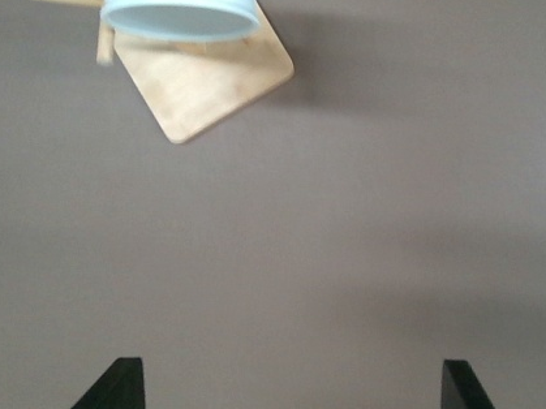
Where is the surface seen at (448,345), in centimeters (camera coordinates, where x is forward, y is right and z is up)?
(55.2, 19.8, -15.9)

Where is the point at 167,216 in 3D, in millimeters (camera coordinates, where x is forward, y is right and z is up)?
(584, -117, -14)

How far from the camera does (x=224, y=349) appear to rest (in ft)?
1.921

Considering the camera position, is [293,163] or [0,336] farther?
[0,336]

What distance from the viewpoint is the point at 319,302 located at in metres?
0.568

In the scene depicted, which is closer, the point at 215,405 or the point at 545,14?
the point at 545,14

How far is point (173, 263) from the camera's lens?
1.924 feet

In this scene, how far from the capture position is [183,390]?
23.43 inches

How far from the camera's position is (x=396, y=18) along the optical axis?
1.758ft

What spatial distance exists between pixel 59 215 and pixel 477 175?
473mm

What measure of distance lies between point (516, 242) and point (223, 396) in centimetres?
37.4

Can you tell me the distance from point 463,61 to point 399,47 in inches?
2.81

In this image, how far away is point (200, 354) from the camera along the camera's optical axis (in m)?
0.590

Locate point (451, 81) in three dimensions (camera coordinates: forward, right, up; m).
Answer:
(0.533, 0.195, 0.135)

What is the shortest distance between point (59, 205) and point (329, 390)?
0.372m

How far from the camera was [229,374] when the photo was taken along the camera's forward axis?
0.587m

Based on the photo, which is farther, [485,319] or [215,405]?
[215,405]

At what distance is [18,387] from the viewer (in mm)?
620

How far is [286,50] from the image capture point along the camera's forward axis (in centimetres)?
55.4

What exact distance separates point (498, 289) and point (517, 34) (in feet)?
0.924

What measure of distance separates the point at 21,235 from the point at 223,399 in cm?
29.8
